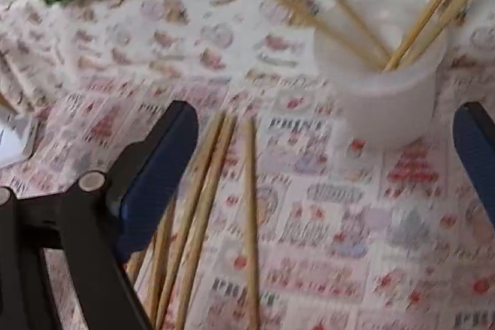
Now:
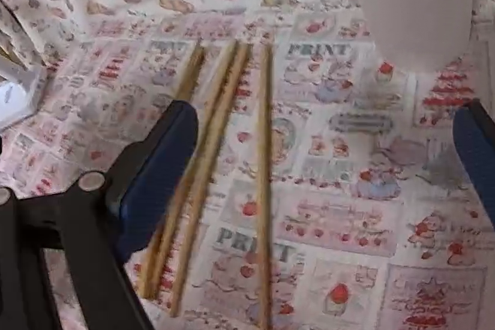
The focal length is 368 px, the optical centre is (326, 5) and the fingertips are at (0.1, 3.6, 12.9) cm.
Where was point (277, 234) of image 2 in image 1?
[264, 284]
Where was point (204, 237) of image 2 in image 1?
[200, 285]
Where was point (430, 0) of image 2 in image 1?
[396, 99]
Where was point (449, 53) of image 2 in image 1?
[413, 134]
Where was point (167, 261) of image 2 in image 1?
[168, 305]
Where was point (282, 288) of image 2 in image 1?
[270, 328]
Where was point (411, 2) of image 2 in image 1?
[381, 101]
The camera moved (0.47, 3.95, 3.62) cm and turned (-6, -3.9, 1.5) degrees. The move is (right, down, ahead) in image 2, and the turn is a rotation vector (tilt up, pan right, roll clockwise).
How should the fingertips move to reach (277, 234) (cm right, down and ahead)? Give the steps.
Same point in image 1: (264, 284)
Lens distortion: too large to triangulate
Estimated depth ≈ 19.3 cm
Right of the camera ≈ -3.0 cm
Down from the camera ≈ 14.0 cm
From the fingertips = (right, down, depth) − fingertips = (-3.0, 14.0, 19.3) − (0.1, 3.6, 12.9) = (-3.1, 10.4, 6.4) cm
Between the fingers? no
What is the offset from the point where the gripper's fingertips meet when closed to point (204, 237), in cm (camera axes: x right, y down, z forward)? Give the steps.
Same point in image 1: (200, 285)
Lens distortion: too large to triangulate
Estimated depth ≈ 19.8 cm
Right of the camera ≈ -8.0 cm
Down from the camera ≈ 15.3 cm
From the fingertips = (right, down, depth) − fingertips = (-8.0, 15.3, 19.8) − (0.1, 3.6, 12.9) = (-8.1, 11.7, 6.9) cm
Between the fingers? no
